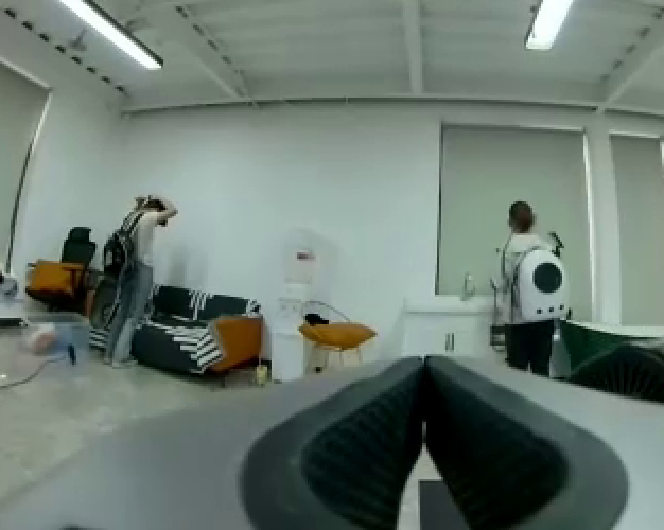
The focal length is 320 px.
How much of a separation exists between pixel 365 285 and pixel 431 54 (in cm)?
207.1

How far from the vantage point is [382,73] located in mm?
2585

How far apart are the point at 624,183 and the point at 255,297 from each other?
3757mm

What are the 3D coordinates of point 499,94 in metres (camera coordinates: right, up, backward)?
(1.443, 1.511, -2.293)

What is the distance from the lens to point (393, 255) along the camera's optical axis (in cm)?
276.3

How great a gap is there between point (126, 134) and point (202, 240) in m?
1.91

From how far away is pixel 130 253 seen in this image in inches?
101.79

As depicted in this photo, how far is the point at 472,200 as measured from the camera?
2.65 metres

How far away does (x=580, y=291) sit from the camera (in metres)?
2.38

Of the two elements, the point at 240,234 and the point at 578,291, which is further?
the point at 240,234

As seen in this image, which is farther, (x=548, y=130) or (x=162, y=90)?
(x=162, y=90)

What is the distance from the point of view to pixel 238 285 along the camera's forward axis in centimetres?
314.8

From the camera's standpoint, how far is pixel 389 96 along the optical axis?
263.5cm

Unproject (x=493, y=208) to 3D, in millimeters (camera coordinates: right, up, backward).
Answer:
(1439, 482, -2595)

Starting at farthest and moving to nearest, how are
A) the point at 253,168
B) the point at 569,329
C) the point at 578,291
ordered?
the point at 253,168, the point at 578,291, the point at 569,329

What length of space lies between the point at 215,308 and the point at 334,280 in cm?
119.6

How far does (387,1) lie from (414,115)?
119.5 centimetres

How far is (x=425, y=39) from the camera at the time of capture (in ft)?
6.56

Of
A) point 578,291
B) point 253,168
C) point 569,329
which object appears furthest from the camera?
point 253,168

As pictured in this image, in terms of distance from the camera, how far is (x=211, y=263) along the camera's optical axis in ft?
10.63

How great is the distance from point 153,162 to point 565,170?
4426 millimetres

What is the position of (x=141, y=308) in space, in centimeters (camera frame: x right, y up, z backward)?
(-163.4, -40.4, -273.1)

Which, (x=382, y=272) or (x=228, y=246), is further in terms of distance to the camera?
(x=228, y=246)
